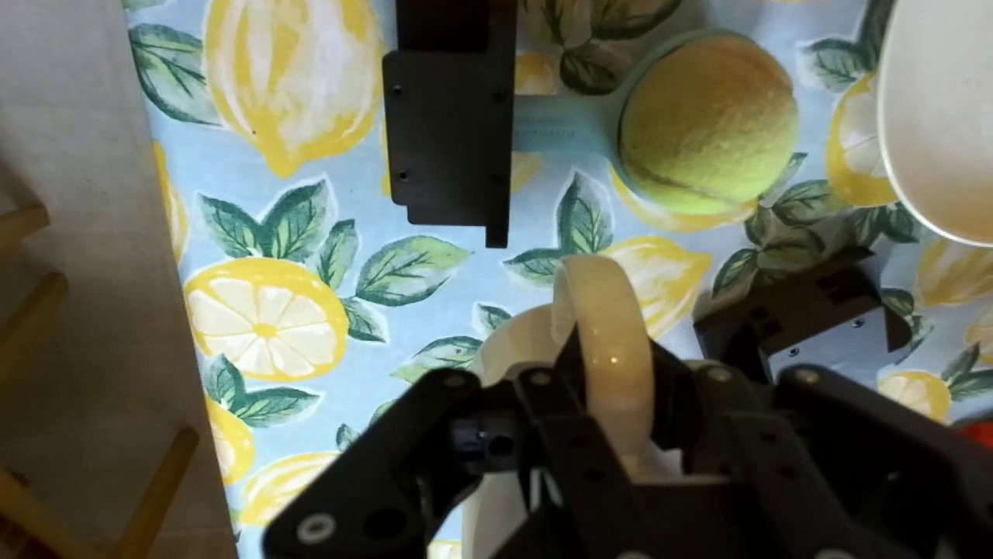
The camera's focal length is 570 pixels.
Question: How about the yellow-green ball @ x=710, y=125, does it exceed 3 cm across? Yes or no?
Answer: Yes.

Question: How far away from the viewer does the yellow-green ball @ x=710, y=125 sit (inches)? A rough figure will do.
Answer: Approx. 8 in.

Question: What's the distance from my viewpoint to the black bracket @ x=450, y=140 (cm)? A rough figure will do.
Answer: Approx. 21 cm.

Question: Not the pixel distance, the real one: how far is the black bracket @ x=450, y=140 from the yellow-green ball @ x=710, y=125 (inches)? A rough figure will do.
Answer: Approx. 4 in.

